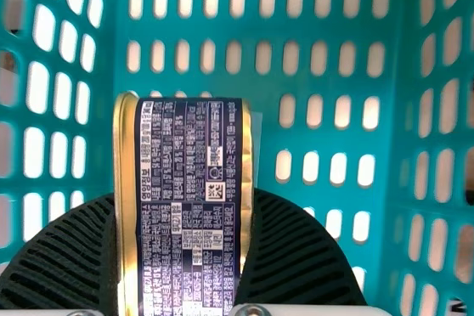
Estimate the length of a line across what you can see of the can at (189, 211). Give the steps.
Physical span ≈ 4.6 cm
Edges: (116, 213), (251, 210)
Span in the image = √((251 - 116)² + (213 - 210)²) = 135 px
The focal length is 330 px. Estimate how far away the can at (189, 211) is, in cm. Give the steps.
Depth = focal length · physical span / span in the image = 330 · 4.6 / 135 = 11.2 cm
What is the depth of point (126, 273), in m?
0.11
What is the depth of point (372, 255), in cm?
22.3
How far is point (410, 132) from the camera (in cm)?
19.7
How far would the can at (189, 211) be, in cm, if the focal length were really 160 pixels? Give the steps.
Depth = focal length · physical span / span in the image = 160 · 4.6 / 135 = 5.5 cm
